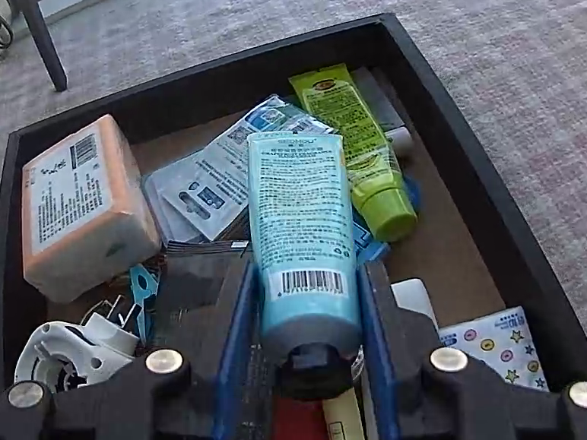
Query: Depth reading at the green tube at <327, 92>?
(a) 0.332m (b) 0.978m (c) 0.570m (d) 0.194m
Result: (a)
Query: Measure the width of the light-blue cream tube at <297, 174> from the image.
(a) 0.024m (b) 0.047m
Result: (a)
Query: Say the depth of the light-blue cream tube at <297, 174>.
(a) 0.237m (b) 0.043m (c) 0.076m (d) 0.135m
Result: (d)
